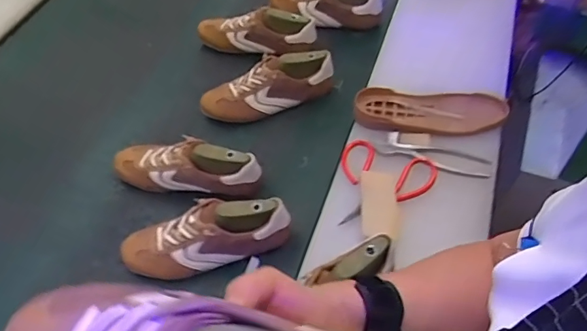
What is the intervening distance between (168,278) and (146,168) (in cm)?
19.7

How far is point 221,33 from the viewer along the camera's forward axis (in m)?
1.05

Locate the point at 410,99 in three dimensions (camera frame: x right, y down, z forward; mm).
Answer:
(208, -118, 855)

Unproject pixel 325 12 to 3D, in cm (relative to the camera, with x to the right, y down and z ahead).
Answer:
(7.2, -34.1, 107.8)

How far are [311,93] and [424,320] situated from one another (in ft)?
2.02

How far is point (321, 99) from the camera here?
3.175 feet

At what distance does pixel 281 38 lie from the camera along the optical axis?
1.02 meters

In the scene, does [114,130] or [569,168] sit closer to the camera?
[569,168]

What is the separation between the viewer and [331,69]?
946 mm

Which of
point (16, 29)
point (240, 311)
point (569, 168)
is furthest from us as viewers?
point (16, 29)

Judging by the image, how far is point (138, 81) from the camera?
1.11 m

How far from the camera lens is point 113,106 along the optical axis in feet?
3.58

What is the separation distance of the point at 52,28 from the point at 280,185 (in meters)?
0.72

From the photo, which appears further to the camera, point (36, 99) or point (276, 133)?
point (36, 99)

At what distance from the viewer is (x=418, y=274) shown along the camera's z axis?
0.43m

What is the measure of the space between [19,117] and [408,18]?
0.97 meters

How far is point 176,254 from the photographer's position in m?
0.74

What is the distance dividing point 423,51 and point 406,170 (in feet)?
2.48

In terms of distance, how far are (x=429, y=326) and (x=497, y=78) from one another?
1.37 metres

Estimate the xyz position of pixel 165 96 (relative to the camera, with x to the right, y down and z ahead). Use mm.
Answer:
(-292, -157, 1095)

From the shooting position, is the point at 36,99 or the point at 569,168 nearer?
the point at 569,168

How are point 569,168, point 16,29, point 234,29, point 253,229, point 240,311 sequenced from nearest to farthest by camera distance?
point 240,311, point 253,229, point 569,168, point 234,29, point 16,29

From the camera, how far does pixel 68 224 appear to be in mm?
853
